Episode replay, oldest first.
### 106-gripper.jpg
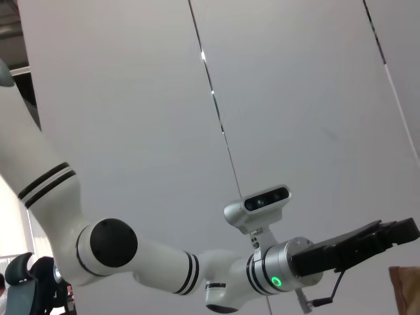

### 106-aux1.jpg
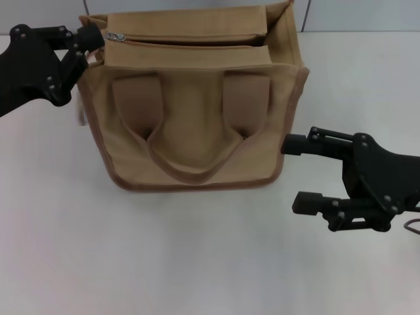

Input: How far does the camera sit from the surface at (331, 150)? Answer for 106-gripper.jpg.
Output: about 88.9 cm
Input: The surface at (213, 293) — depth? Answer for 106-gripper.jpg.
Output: about 59.3 cm
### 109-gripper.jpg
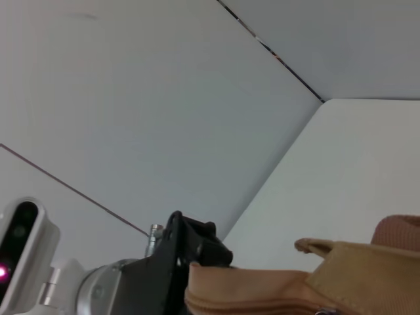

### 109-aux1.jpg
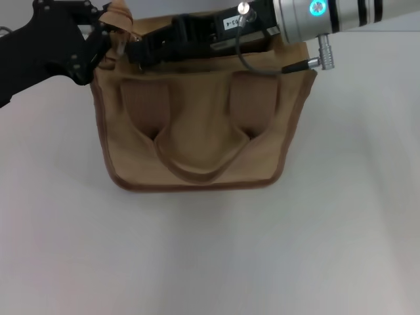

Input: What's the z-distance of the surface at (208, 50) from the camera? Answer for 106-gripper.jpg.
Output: about 91.3 cm
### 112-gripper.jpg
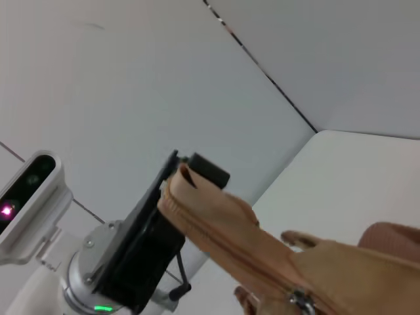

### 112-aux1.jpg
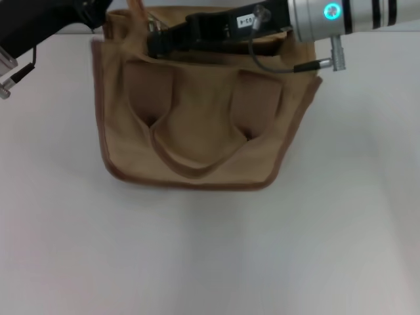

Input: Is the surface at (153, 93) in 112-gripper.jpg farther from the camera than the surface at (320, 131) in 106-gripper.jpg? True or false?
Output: false
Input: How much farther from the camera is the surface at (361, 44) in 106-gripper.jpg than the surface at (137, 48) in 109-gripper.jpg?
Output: 26.7 cm
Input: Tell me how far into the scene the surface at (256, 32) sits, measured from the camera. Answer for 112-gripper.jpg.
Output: about 67.8 cm
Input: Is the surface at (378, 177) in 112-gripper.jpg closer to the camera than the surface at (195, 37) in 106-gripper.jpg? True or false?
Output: true
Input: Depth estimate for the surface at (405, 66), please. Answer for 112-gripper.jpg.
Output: about 47.4 cm
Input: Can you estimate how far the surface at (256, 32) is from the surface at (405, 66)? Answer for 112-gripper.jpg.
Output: about 27.6 cm
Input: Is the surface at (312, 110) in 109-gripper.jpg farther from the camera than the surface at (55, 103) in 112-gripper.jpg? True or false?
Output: true
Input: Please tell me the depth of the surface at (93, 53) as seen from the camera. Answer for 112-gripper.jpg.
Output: about 65.1 cm
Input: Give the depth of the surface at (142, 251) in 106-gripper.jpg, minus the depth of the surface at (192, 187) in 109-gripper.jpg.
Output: -20.0 cm
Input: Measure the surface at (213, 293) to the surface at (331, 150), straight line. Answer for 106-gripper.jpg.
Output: about 45.3 cm
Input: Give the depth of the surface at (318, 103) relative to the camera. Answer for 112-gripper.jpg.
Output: about 70.5 cm
